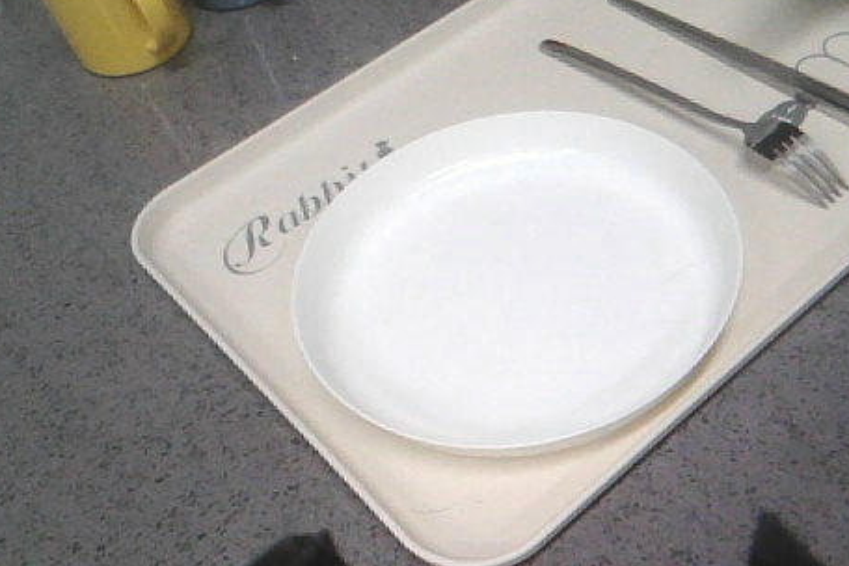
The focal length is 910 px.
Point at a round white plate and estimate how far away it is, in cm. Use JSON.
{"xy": [527, 274], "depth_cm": 38.7}
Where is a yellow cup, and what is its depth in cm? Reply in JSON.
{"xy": [121, 32], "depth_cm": 50.1}
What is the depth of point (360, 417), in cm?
35.6
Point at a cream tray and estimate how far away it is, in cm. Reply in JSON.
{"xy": [220, 237], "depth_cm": 43.1}
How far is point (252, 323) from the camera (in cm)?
39.6
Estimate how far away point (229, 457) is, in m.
0.358
